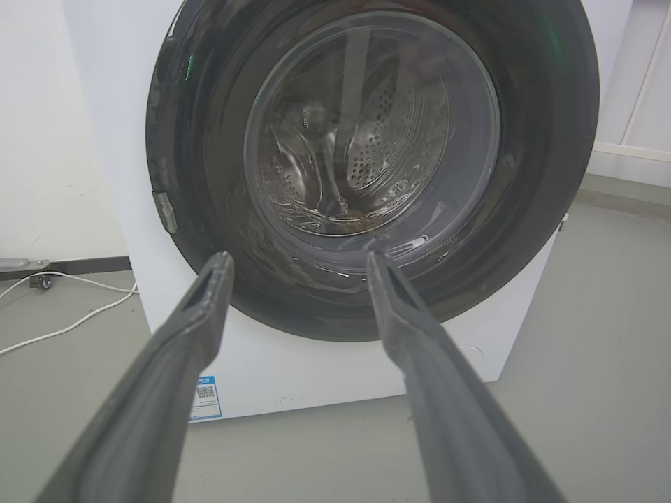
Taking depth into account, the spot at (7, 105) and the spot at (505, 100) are 112.8 centimeters apart.
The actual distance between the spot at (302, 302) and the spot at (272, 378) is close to 19.4 centimeters.
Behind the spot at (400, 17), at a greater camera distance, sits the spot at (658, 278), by 75.7 centimeters.
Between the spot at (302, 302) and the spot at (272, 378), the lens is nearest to the spot at (302, 302).
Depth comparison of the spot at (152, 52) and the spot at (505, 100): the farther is the spot at (505, 100).
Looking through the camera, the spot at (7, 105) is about 77.8 centimeters away.
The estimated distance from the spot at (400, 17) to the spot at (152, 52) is 25.1 centimeters.
